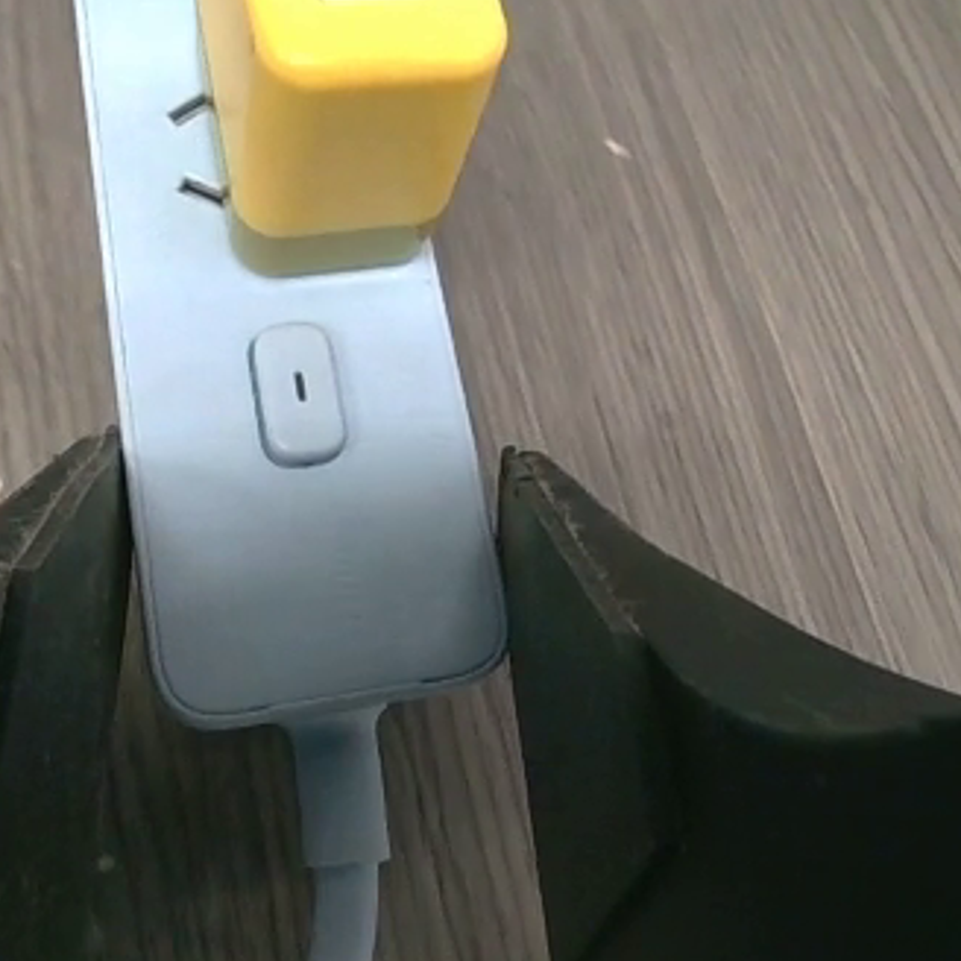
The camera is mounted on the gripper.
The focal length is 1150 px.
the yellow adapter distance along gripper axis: 0.4 inches
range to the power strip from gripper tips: 0.6 inches
